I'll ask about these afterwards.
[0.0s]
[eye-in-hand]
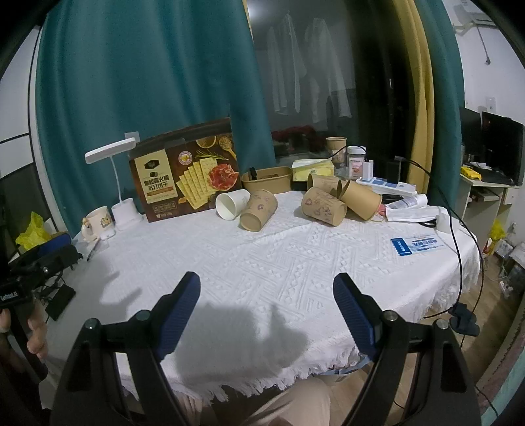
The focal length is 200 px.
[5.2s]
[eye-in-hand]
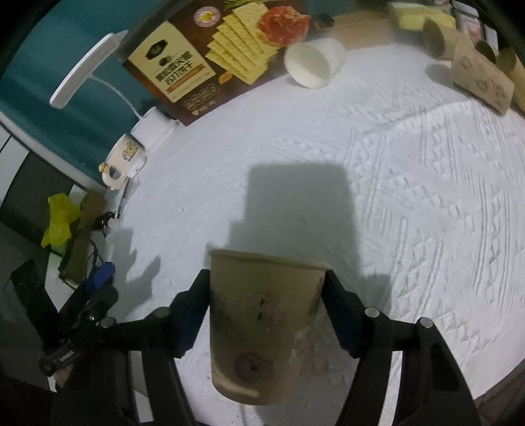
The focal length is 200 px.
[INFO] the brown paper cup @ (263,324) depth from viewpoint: 3.1 in
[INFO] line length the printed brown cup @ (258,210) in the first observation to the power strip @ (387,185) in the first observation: 15.2 in
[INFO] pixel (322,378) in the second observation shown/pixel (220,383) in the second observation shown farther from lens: pixel (322,378) in the second observation shown
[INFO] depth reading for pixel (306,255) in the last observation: 5.8 in
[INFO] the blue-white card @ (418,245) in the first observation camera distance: 12.2 in
